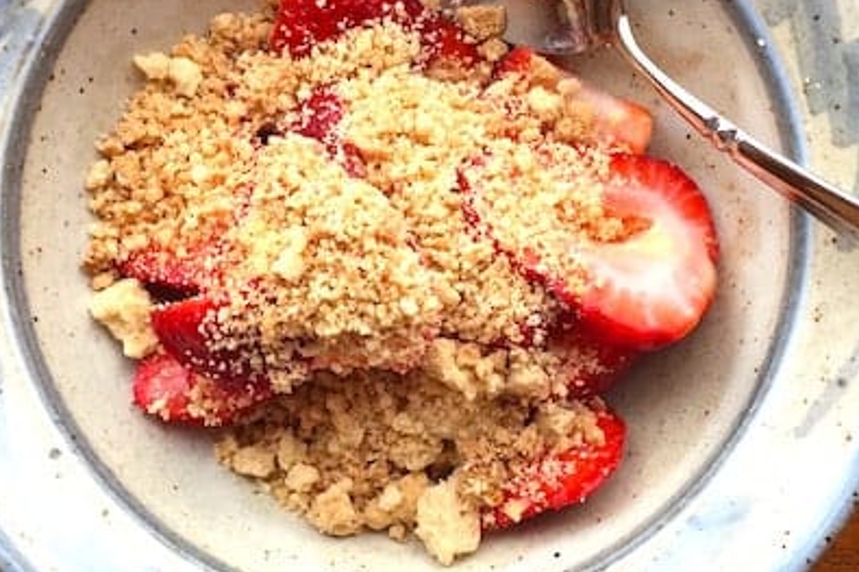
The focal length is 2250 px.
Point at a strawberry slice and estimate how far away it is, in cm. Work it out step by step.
Position in the image: (623, 268)
Endpoints: (459, 188), (714, 288)
Size in the image = sqrt((714 - 459)**2 + (288 - 188)**2) = 274 px
Real size ~ 5.4 cm
Distance = focal length * real size / size in the image = 2250 * 5.4 / 274 = 44.3 cm
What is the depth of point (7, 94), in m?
0.438
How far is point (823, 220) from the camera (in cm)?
43.7
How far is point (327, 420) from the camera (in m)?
0.457
